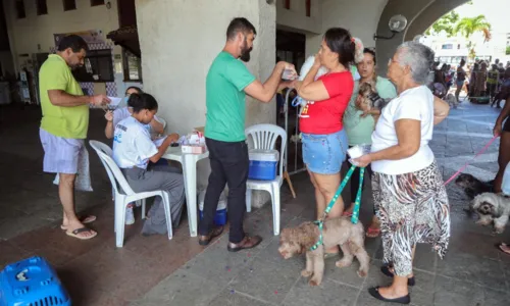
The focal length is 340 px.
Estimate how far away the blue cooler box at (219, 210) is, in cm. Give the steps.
Endpoints: (222, 191), (222, 225)
Physical size ≈ 32.3 cm
Apparent size = 225 − 191 = 34 px
Depth = focal length × physical size / apparent size = 340 × 32.3 / 34 = 323.0 cm
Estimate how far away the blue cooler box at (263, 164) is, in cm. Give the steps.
Endpoints: (248, 164), (278, 164)
Physical size ≈ 26.4 cm
Apparent size = 278 − 248 = 30 px
Depth = focal length × physical size / apparent size = 340 × 26.4 / 30 = 299.2 cm
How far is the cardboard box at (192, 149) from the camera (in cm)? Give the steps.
Endpoints: (180, 148), (206, 149)
Physical size ≈ 22.1 cm
Apparent size = √((206 − 180)² + (149 − 148)²) = 26 px
Depth = focal length × physical size / apparent size = 340 × 22.1 / 26 = 289.0 cm
